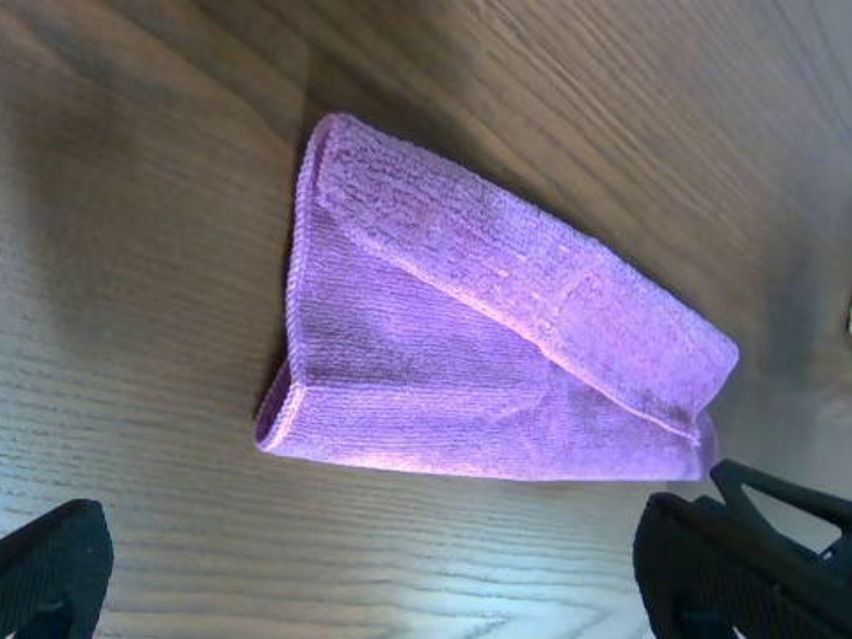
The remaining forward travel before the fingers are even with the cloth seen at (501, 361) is 15.4 centimeters.
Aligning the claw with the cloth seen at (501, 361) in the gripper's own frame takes 6.3 centimeters to the right and 5.8 centimeters down.
